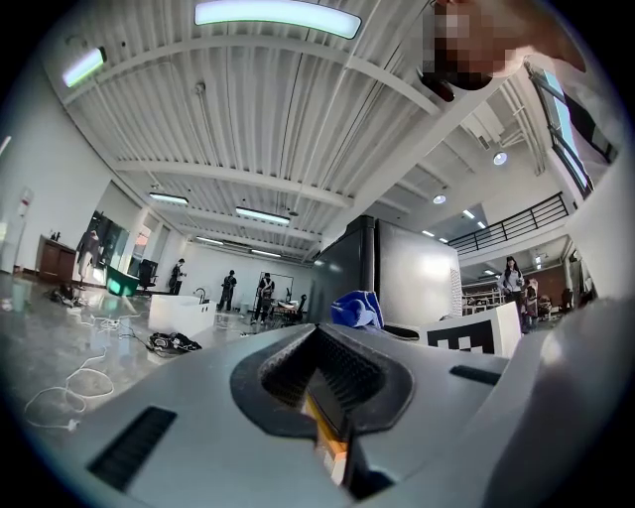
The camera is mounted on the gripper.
Question: Of the surface at <359, 288> and the surface at <273, 161>, which one is farther from the camera?
Answer: the surface at <273, 161>

Question: From the camera's point of view, is the surface at <283, 153> or the surface at <185, 209> farther away?
Answer: the surface at <185, 209>

Question: what is distance between the surface at <359, 288> and the surface at <283, 153>
Roughly is fine. Don't use digits.
Answer: eight feet

Question: Distance, the surface at <185, 209> to the surface at <441, 210>? Roughly is fine. Don't use digits.
Answer: twenty-seven feet

Question: what is the distance from camera to the surface at <334, 139> minus the distance to the surface at <319, 306>
Roughly is fine. Don't use digits.
Answer: four feet

